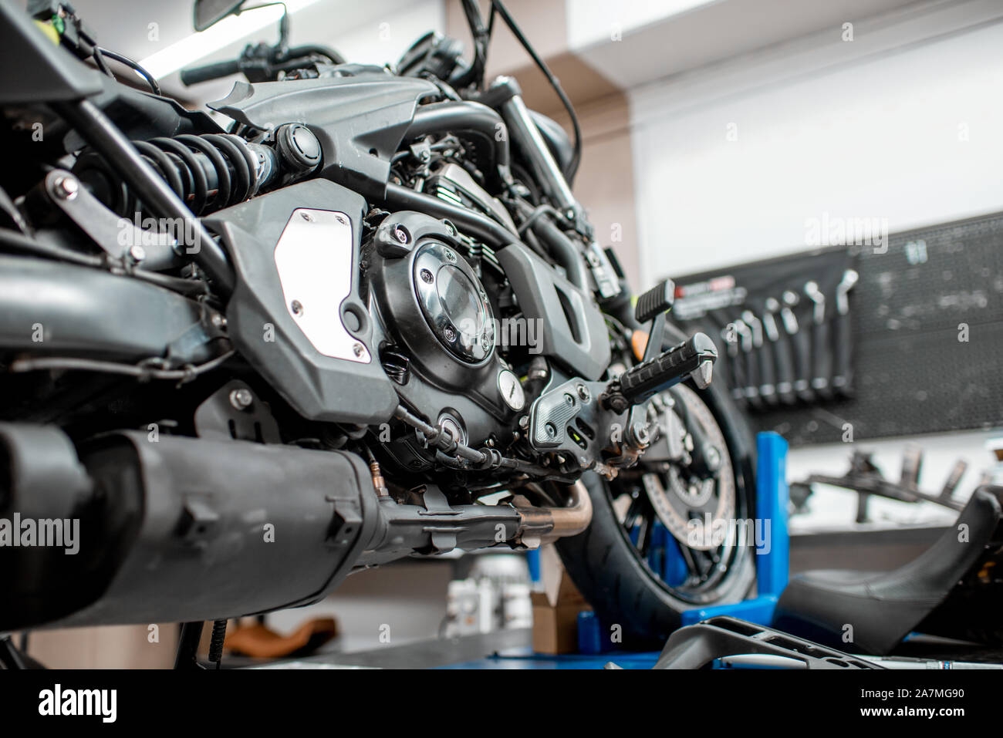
Q1. Report the longest visible dimension of the brake disc at pixel 691,490. Round it.
A1. 26 cm.

Q2. Between the black cable at pixel 124,369 and the white metal plate at pixel 319,280, which is nearer the lens?
A2. The black cable.

Q3. Can I get the width of the coil spring at pixel 184,171? Round it.
A3. 8 cm.

